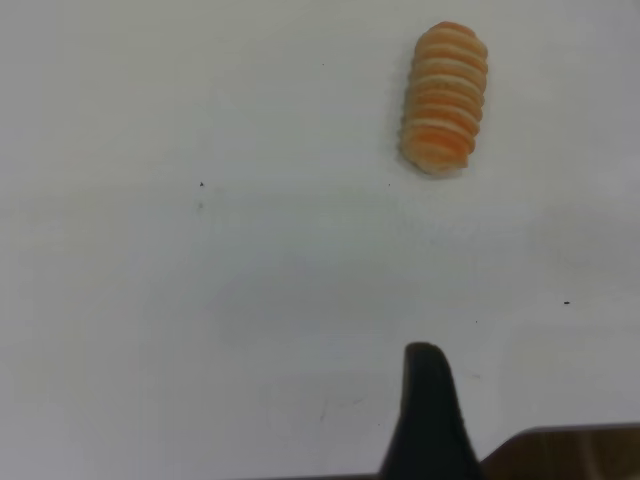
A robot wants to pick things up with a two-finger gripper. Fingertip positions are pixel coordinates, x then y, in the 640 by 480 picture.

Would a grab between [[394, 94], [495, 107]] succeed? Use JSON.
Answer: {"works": true}

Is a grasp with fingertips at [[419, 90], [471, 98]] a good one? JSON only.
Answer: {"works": false, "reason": "too_narrow"}

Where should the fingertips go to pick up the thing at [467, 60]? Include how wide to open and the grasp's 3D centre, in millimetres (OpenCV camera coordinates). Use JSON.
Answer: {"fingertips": [[395, 96], [494, 107]], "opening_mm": 85, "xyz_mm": [102, -126, 530]}

